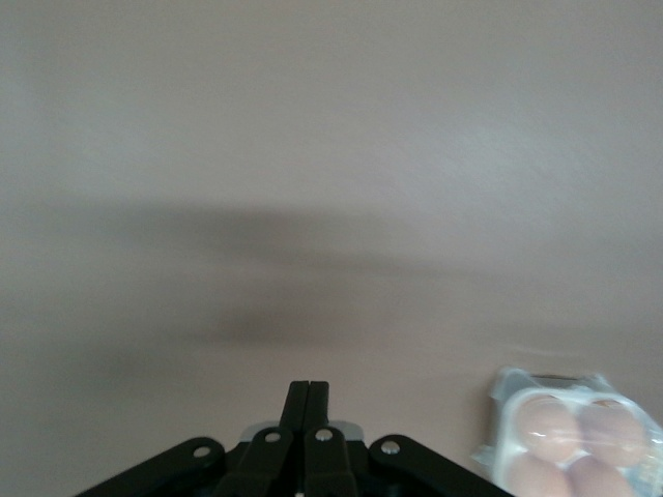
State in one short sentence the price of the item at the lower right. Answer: I can't tell its price from the photo.
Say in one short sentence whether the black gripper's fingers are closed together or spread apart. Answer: The gripper's fingers are closed together at the tip.
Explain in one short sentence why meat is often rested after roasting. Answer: Resting helps the meat hold on to its juices when it is cut.
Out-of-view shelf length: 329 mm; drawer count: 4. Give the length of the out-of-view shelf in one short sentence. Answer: The out-of-view shelf is 329 mm long.
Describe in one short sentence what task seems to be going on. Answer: A robot gripper seems to be about to handle something on a pale, smooth surface, though it isn't holding anything yet.
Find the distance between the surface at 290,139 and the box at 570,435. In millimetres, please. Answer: 298 mm
